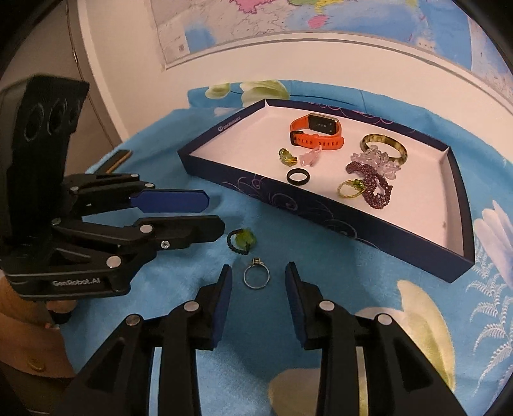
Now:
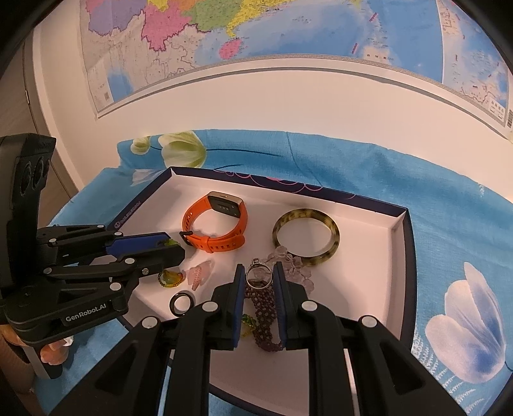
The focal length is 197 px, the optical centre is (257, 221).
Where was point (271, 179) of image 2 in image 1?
[356, 112]
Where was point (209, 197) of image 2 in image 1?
[309, 116]
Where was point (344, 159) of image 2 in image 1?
[403, 114]
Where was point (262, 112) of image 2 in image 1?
[341, 72]
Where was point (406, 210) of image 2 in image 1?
[449, 147]
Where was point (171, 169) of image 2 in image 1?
[265, 100]
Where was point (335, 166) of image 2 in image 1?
[396, 118]
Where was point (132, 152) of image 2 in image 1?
[207, 97]
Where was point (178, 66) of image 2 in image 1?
[268, 27]
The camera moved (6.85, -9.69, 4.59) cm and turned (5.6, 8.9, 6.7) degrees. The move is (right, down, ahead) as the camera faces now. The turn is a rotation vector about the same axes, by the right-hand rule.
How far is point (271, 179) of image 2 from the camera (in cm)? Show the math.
Same point in image 1: (356, 112)
Lens distortion: too large to triangulate
Depth by eye ≈ 20.2 cm
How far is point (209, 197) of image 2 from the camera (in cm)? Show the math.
Same point in image 1: (309, 116)
Lens distortion: too large to triangulate
Depth by eye ≈ 20.5 cm
